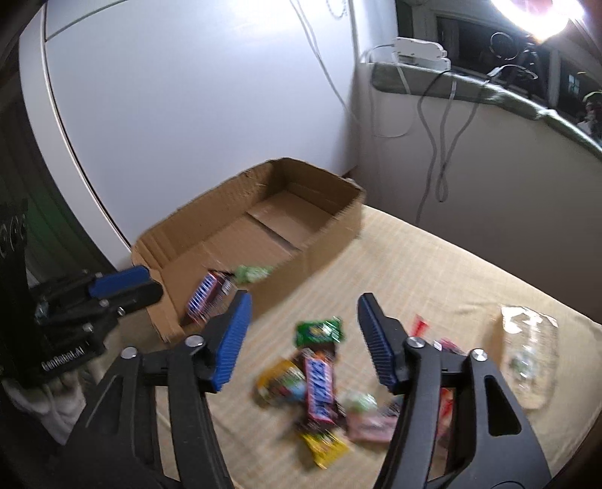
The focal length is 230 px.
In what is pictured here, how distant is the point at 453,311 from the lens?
196 millimetres

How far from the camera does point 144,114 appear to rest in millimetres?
220

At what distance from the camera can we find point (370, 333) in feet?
0.30

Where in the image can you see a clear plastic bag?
(531, 357)

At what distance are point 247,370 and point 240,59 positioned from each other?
16.48 inches

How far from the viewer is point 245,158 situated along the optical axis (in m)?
0.39

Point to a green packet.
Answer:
[253, 274]

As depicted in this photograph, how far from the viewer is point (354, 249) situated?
0.906 ft

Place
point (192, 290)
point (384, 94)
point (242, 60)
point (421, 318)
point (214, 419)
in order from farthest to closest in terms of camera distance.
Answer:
point (384, 94) → point (242, 60) → point (192, 290) → point (421, 318) → point (214, 419)

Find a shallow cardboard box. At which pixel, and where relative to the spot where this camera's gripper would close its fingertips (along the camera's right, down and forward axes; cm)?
[331, 230], offset (2.7, -4.4, 9.4)

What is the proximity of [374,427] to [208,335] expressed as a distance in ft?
0.51

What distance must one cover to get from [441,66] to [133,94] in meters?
0.64

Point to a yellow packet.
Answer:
[326, 450]

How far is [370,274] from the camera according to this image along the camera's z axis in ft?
0.81

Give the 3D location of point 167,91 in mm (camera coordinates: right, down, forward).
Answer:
(-182, -197, 228)

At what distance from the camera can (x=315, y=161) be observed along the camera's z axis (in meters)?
0.53

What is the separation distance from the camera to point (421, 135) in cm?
47.7

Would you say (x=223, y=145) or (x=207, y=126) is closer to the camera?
(x=207, y=126)

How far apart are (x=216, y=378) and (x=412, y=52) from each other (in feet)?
2.23

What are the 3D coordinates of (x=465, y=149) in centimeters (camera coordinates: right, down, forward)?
(37.1, -20.2, 40.4)

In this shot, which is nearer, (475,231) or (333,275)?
(333,275)
